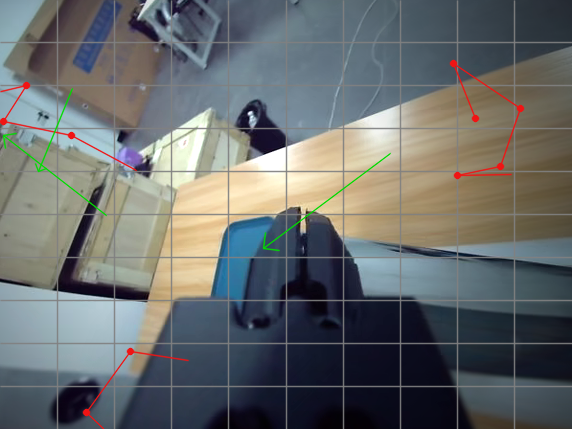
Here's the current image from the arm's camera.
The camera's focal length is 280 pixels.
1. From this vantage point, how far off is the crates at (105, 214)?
Roughly 3.2ft.
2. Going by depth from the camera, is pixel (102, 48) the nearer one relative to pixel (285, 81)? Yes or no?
No.
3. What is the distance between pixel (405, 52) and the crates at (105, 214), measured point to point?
Roughly 5.2ft.
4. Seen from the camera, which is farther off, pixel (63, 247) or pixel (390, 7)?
Pixel (390, 7).
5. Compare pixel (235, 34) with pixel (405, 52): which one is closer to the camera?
Pixel (405, 52).
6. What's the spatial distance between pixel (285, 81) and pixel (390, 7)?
Roughly 2.6ft.
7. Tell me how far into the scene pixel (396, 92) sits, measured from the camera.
Roughly 4.8ft.
